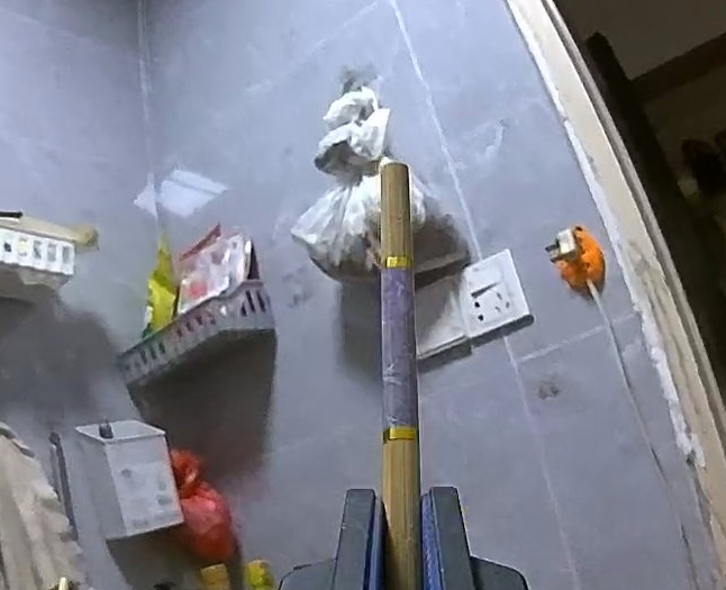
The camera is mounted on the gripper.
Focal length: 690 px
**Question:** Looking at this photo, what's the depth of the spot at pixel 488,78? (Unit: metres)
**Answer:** It's 0.881 metres away.

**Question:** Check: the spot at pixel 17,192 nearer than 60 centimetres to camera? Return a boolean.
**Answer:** false

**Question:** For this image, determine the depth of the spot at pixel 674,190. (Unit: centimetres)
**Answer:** 163.6 centimetres from the camera.

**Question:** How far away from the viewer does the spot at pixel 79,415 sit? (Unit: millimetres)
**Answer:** 973 millimetres.

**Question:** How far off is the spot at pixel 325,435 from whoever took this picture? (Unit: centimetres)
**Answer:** 95.1 centimetres.

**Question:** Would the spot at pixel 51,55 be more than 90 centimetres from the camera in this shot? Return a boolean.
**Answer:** true

